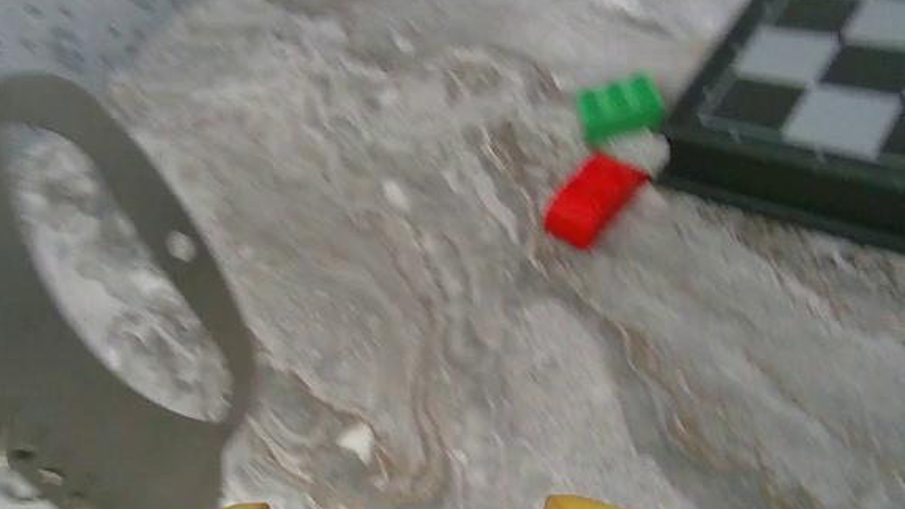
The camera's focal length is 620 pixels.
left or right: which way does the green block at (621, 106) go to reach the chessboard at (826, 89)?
right
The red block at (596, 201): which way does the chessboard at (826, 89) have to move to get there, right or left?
left
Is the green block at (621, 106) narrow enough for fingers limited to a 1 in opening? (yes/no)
no
